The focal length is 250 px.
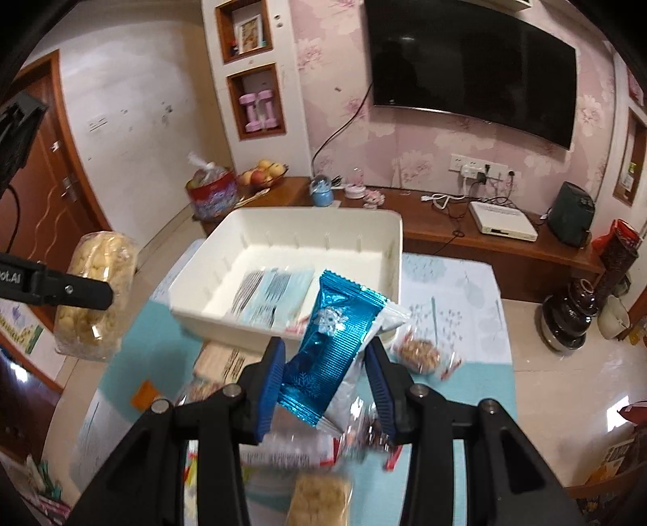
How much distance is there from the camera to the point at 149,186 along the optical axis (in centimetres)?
161.2

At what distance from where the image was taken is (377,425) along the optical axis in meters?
0.228

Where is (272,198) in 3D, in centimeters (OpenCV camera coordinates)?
(-23.1, -35.5, 104.4)

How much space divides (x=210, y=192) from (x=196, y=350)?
81.2 cm

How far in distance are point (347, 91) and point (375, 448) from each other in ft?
4.252

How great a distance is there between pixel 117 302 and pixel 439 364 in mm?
318

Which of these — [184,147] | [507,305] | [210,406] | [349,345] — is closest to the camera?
[210,406]

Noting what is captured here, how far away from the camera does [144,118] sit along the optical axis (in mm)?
1309

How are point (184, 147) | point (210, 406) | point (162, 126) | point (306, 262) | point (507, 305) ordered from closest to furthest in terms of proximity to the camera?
point (210, 406) → point (306, 262) → point (507, 305) → point (162, 126) → point (184, 147)

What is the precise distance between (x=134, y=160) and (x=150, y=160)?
0.175 m

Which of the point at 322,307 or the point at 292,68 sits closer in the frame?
the point at 322,307

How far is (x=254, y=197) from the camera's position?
1058 mm

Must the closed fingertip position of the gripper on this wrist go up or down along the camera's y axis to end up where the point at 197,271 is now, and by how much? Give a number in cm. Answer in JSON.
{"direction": "up", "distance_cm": 4.8}

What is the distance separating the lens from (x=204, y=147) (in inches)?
83.78

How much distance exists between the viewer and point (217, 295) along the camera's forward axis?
16.20 inches

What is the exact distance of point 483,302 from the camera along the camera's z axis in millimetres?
338

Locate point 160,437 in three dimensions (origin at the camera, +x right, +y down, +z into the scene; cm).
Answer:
(-4.5, 4.4, 4.7)

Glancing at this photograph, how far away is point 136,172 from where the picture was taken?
144.1 centimetres

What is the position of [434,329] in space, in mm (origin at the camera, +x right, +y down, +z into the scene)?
(155, 72, 320)

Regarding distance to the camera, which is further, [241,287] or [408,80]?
[408,80]

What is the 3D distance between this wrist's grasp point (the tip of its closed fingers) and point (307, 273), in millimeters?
265

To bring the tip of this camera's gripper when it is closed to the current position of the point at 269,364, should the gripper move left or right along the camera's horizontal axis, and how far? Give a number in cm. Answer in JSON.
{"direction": "left", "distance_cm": 2.2}

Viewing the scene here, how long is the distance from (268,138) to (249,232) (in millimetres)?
901

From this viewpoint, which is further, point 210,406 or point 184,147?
point 184,147

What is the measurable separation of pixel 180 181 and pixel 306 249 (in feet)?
7.161

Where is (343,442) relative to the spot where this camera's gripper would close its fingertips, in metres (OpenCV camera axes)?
(0.021, 0.146, 0.103)

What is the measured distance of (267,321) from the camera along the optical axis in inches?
12.79
